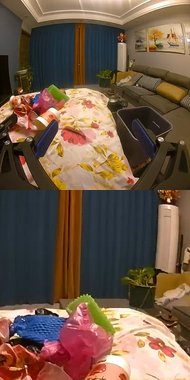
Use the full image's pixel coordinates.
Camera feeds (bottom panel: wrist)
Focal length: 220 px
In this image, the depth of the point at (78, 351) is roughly 0.31 metres.
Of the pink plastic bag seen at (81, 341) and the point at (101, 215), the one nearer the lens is the pink plastic bag seen at (81, 341).
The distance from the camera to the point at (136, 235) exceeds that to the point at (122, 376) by 3.13 metres.
